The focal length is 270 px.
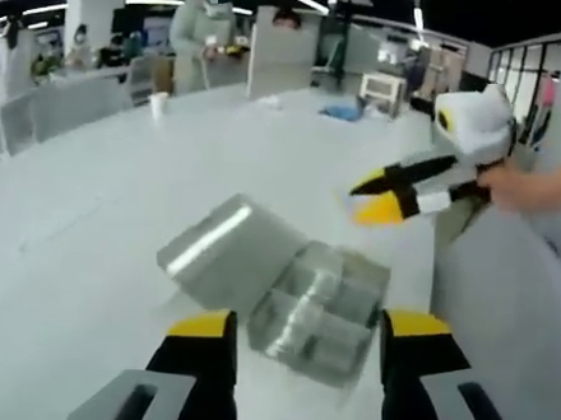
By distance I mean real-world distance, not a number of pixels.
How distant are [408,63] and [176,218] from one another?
19.148 feet

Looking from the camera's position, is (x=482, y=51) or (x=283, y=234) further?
(x=482, y=51)

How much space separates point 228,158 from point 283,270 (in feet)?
1.37

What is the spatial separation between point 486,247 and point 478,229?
0.150ft

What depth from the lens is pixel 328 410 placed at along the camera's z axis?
214 mm

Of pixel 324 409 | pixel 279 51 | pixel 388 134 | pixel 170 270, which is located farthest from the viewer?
pixel 279 51

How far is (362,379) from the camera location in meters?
0.24

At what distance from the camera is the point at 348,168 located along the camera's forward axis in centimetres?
67.9

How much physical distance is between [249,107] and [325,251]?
0.94 metres

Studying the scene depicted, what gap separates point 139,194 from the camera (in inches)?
19.58

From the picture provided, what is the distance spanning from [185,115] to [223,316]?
1012mm

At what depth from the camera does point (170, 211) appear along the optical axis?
18.17 inches

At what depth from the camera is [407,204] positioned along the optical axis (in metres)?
0.24

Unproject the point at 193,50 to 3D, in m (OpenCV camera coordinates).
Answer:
(-0.557, -0.966, 1.395)

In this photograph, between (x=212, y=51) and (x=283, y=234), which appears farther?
(x=212, y=51)

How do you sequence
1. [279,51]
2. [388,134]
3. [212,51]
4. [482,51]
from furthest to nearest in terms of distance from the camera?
[482,51]
[212,51]
[279,51]
[388,134]

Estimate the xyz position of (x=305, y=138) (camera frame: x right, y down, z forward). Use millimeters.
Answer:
(78, -230, 844)

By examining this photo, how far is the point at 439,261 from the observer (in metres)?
0.41

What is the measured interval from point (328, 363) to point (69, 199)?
0.57 metres

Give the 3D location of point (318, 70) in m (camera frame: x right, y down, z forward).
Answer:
(0.298, -1.159, 2.031)

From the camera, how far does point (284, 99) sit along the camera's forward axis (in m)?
1.32

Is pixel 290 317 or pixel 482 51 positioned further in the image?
pixel 482 51

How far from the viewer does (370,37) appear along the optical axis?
468.0 cm
